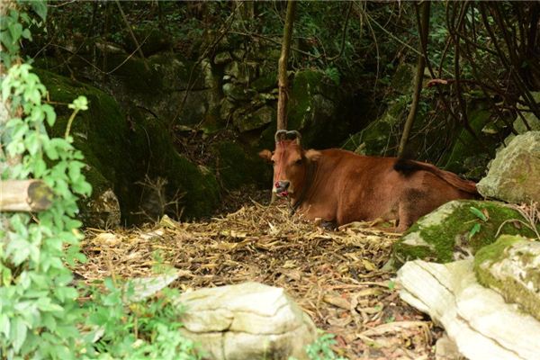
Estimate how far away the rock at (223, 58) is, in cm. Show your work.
Endpoints: (213, 60), (231, 58)
Physical size ≈ 34.0 cm
Apparent size = √((231 - 213)² + (60 - 58)²) = 18 px
Focal length ≈ 650 px
Depth = focal length · physical size / apparent size = 650 · 34.0 / 18 = 1227.8 cm
